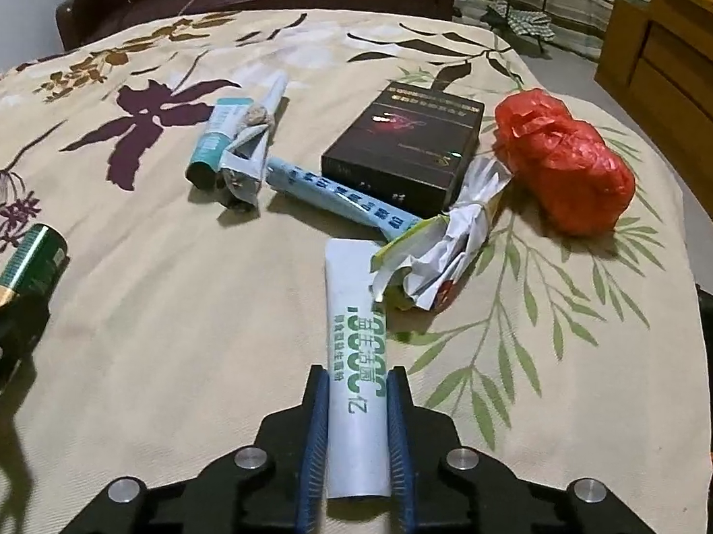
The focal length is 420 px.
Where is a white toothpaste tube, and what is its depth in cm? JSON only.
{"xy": [356, 354], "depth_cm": 12.2}
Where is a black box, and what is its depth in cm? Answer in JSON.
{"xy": [401, 143], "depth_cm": 17.5}
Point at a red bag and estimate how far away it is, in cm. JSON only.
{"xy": [564, 170], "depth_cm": 15.0}
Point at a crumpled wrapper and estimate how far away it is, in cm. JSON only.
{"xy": [442, 254], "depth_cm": 14.1}
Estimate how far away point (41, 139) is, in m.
0.231
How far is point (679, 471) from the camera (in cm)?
10.0
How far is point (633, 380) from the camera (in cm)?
12.3
